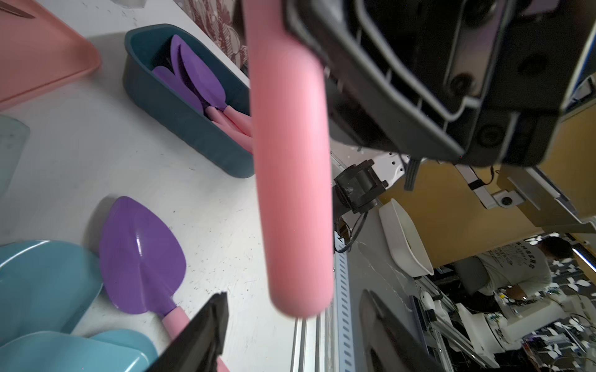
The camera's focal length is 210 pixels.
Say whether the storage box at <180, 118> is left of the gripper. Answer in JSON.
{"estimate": true}
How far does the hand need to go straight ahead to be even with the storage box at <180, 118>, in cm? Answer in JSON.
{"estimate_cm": 22.6}
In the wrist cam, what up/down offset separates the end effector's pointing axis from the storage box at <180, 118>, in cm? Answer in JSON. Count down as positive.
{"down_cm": -3.1}
